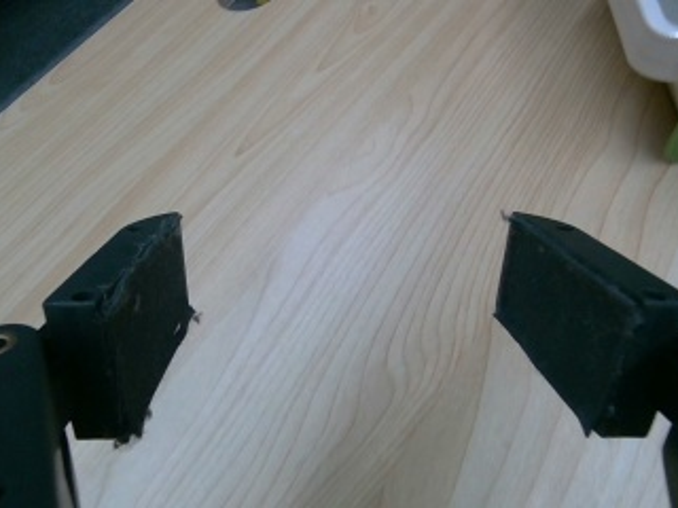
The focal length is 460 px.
**Along the viewing direction, how far away is the point at (314, 244)? No need to be exact.**
9 inches

**Along the viewing direction, how far away is the point at (515, 43)? No need to be exact.**
11 inches

**Along the viewing direction, how far away is the point at (200, 443)? No need to be exact.**
7 inches

**Along the viewing direction, how far away is the point at (539, 473)? No need to be exact.**
7 inches

**Along the viewing direction, how far away is the point at (414, 278)? No need to be exact.**
8 inches

**Along the viewing direction, how far away is the point at (554, 26)? No need to be exact.**
11 inches

**Can you tell how far the point at (206, 115) is from the camera? No need to be exact.**
11 inches

**what's the real distance the point at (314, 244) to the point at (539, 473)
No need to be exact.**
5 inches

